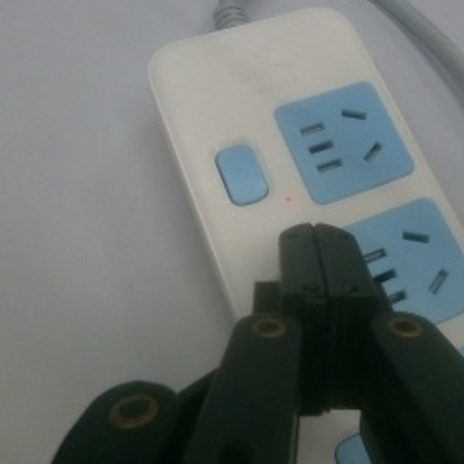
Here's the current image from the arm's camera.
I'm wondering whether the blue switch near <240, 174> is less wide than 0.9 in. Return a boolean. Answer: true
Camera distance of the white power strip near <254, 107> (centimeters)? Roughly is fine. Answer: roughly 13 cm
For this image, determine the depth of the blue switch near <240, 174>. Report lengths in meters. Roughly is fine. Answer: roughly 0.12 m
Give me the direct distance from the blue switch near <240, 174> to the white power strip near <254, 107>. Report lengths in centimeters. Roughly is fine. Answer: roughly 2 cm
